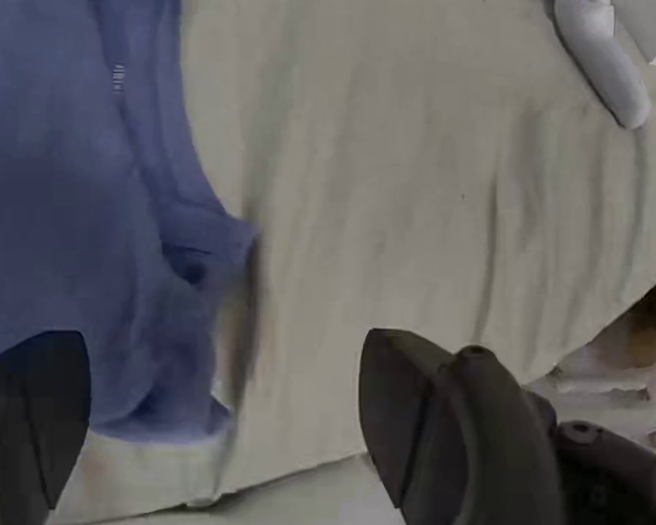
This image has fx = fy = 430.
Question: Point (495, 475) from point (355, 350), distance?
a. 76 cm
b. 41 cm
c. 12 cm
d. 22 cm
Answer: c.

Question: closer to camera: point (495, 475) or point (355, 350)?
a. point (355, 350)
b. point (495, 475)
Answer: b.

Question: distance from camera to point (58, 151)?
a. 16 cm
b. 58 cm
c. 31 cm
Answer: a.

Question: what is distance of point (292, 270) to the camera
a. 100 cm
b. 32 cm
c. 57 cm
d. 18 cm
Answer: d.

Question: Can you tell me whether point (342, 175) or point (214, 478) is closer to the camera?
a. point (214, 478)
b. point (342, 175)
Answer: a.

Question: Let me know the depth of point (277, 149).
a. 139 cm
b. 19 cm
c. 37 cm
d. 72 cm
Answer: b.

